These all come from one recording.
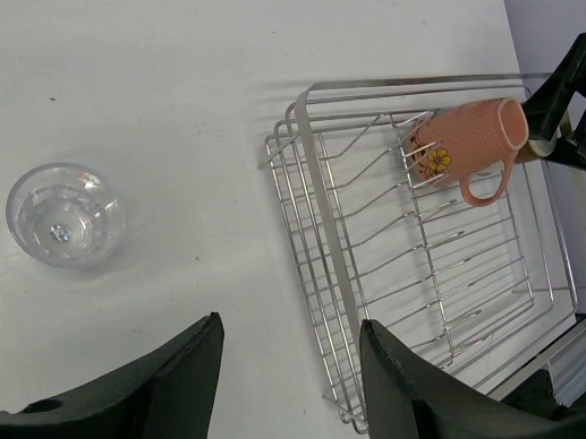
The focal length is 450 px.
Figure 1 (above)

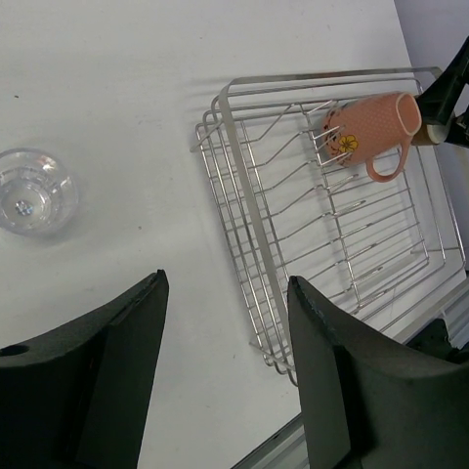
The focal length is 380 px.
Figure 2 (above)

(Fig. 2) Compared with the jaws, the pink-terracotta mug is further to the right in the image.
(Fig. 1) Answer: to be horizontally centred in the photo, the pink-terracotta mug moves left.
